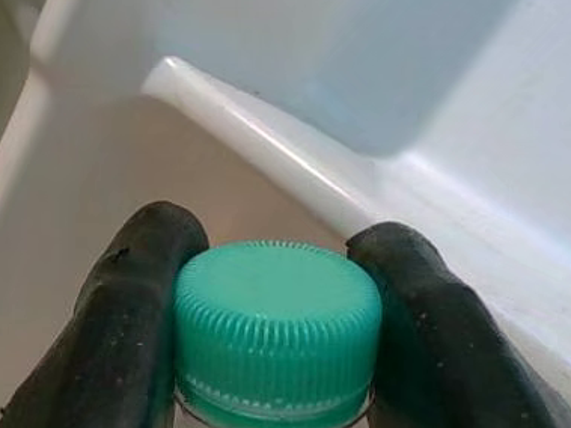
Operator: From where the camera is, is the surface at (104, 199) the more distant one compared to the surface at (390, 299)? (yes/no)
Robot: Yes
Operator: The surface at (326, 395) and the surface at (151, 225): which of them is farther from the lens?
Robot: The surface at (151, 225)
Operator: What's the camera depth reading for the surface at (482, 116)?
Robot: About 15.8 centimetres
